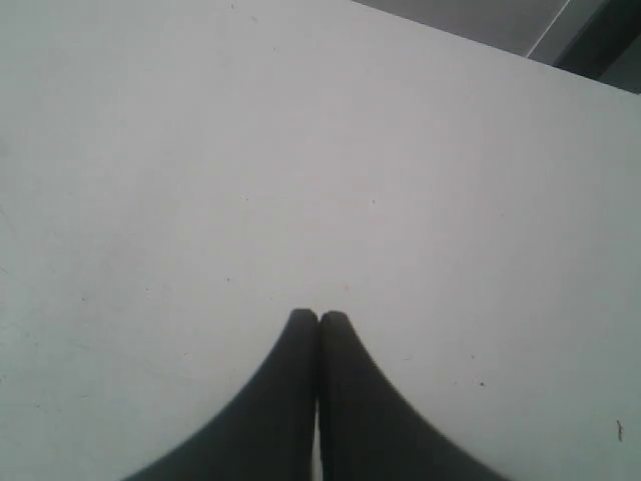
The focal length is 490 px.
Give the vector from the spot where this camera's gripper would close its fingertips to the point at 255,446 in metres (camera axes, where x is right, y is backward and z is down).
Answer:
(-0.008, 0.055, -0.002)

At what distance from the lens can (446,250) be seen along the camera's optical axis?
0.400 meters

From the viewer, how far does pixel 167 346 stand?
0.332 metres

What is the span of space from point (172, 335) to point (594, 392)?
0.304 m

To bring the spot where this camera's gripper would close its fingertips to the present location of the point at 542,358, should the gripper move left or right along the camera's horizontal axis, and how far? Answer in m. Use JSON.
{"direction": "right", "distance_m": 0.166}

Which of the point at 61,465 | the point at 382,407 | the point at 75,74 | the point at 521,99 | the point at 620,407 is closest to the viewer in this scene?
the point at 382,407

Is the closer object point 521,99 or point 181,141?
point 181,141

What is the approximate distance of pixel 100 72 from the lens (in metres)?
0.431

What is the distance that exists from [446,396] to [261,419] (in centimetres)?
30.3

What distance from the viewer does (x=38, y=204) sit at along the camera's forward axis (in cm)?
36.5

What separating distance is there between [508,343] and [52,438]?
0.311 m

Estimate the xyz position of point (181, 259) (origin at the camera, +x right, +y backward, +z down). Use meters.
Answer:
(-0.101, -0.362, 0.029)

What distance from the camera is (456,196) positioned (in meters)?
0.427

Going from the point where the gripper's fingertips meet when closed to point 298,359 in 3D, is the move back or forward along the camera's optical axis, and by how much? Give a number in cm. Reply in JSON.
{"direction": "back", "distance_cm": 2.8}

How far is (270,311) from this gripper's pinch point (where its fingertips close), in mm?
239

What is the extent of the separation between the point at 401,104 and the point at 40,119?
1.017ft

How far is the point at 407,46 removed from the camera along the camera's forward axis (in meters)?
0.508

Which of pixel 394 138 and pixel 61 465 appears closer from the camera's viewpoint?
pixel 61 465

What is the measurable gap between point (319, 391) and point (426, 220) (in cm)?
32.3

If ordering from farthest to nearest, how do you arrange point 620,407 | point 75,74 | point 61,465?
point 75,74 > point 620,407 > point 61,465

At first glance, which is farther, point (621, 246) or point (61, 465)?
point (621, 246)

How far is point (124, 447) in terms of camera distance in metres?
0.301

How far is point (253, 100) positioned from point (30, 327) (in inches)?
9.79

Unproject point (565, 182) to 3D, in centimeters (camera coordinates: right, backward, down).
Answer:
(22.4, -45.4, -3.3)

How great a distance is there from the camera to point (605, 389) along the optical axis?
0.365 meters

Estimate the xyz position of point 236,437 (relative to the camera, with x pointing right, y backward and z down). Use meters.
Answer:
(-0.011, -0.067, 0.030)

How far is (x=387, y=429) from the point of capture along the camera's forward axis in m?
0.071
